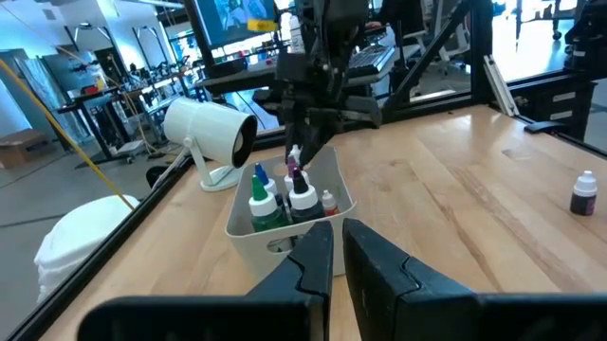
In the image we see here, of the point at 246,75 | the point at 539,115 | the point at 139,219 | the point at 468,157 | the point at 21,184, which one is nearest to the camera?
the point at 468,157

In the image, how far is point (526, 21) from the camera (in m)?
3.374

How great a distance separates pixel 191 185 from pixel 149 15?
15.936ft

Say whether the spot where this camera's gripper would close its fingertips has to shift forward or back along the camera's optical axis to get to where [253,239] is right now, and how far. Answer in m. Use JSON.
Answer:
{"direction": "forward", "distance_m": 0.207}

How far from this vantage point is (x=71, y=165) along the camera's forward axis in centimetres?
459.1

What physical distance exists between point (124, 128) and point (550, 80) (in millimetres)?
4511

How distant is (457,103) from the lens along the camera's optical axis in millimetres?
716

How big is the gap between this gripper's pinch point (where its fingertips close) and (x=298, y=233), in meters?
0.211

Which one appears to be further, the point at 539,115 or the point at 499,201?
the point at 539,115

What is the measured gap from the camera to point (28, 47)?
415.8cm

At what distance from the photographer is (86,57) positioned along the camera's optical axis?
400.2 cm

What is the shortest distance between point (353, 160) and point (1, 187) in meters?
5.737

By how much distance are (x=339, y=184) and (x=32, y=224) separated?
11.910 feet

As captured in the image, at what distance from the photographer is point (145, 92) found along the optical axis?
13.655 feet

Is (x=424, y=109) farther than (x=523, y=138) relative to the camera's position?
Yes

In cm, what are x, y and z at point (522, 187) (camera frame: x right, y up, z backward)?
(28.6, -1.7, -40.3)

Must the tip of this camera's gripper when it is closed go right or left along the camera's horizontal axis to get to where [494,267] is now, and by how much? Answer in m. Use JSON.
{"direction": "right", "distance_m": 0.175}

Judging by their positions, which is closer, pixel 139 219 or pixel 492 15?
pixel 139 219

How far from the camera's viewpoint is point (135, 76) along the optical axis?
4.085 m

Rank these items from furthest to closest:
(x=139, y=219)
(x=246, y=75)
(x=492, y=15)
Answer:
(x=246, y=75) → (x=492, y=15) → (x=139, y=219)

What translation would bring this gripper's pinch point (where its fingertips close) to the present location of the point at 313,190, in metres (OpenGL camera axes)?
(-0.002, 0.001, -0.218)

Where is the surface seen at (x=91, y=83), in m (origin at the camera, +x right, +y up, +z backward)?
(-2.771, 1.169, -3.930)

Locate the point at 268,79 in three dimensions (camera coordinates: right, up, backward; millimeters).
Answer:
(-141, 362, -1168)

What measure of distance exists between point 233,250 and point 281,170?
0.144 metres

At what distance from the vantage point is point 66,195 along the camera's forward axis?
340.2 centimetres

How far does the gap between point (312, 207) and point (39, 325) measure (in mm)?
360

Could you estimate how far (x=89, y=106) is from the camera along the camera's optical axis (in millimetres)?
3813
